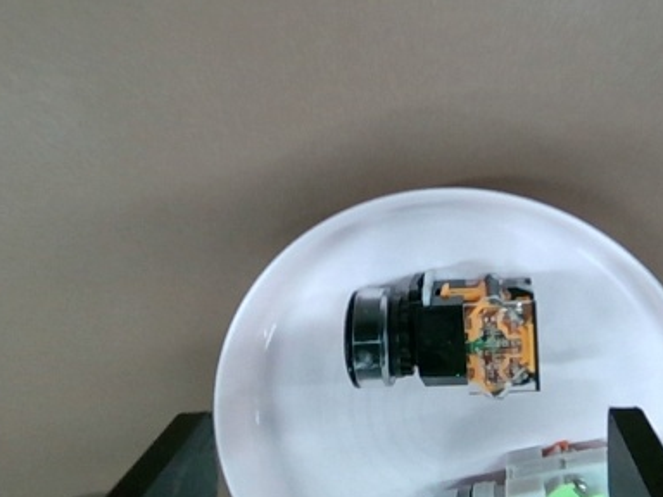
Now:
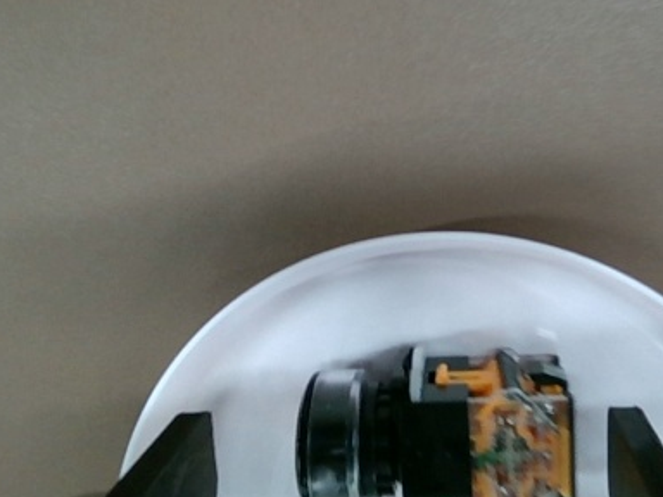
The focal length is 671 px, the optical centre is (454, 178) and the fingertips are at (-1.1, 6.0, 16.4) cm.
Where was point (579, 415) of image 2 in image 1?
[539, 314]
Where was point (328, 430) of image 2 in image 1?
[366, 328]
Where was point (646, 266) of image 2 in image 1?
[597, 213]
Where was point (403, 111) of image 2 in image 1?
[414, 102]
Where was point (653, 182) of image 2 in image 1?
[601, 150]
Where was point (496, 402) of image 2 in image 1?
[482, 306]
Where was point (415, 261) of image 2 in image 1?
[425, 210]
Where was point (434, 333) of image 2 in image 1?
[441, 263]
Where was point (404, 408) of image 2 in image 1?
[418, 312]
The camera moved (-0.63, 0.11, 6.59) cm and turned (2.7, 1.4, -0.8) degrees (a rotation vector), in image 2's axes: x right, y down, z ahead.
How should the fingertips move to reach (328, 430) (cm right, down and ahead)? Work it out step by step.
Match in image 1: (366, 328)
Lens distortion: small
Corrected for the turn = (366, 328) rotated by (-2.7, -1.4, 0.8) degrees = (346, 361)
Parallax in y = 361 - 430 = -69 px
Pixels from centre = 361 - 178 = 183 px
Depth = (focal length * move down - pixels from centre * move ahead) / parallax = (671 * 0.11 - 183 * 6.59) / (-69) = (73.81 - 1205.97) / (-69) = -1132.16 / (-69) = 16.4 cm
Right of the camera = (x - centre x) * depth / focal length = (328 - 454) * 16.4 / 671 = -3.1 cm
Down from the camera = (y - centre y) * depth / focal length = (430 - 178) * 16.4 / 671 = 6.2 cm
From the fingertips = (right, down, depth) - fingertips = (-3.1, 6.2, 16.4) - (-1.1, 6.0, 16.4) = (-2.0, 0.2, 0.0) cm
Between the fingers? maybe
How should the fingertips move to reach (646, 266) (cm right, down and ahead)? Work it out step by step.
Match in image 1: (597, 213)
Lens distortion: small
Corrected for the turn = (597, 213) rotated by (-2.7, -1.4, 0.8) degrees = (580, 246)
Parallax in x = 580 - 646 = -66 px
Pixels from centre = 580 - 454 = 126 px
Depth = (focal length * move right - pixels from centre * move ahead) / parallax = (671 * (-0.63) - 126 * 6.59) / (-66) = (-422.73 - 830.34) / (-66) = -1253.07 / (-66) = 19.0 cm
Right of the camera = (x - centre x) * depth / focal length = (646 - 454) * 19.0 / 671 = 5.4 cm
Down from the camera = (y - centre y) * depth / focal length = (266 - 178) * 19.0 / 671 = 2.5 cm
From the fingertips = (right, down, depth) - fingertips = (5.4, 2.5, 19.0) - (-1.1, 6.0, 16.4) = (6.5, -3.5, 2.6) cm
Between the fingers? no
